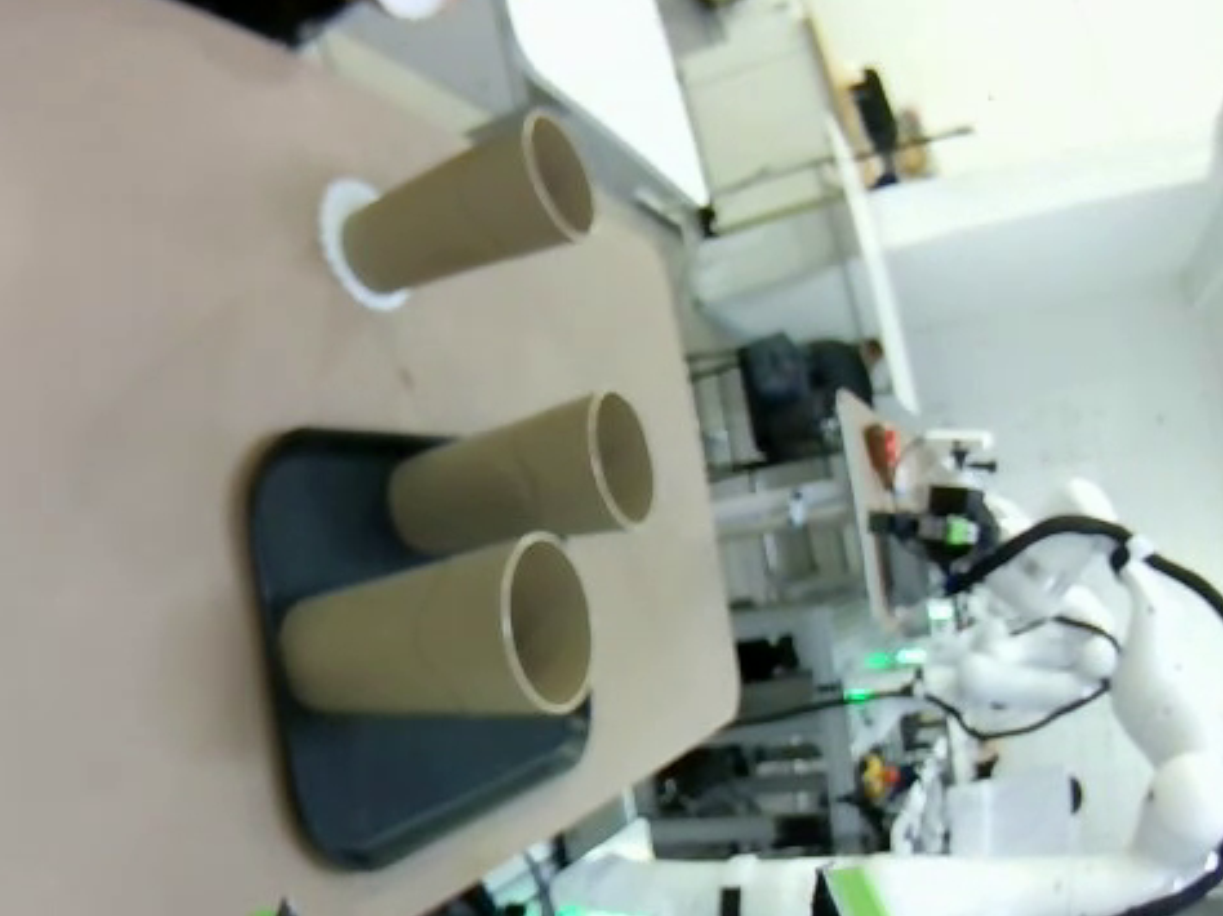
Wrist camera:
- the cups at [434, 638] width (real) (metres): 0.07
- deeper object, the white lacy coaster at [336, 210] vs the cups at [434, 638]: white lacy coaster
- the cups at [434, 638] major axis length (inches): 7
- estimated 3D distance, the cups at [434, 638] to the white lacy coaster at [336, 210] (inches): 13
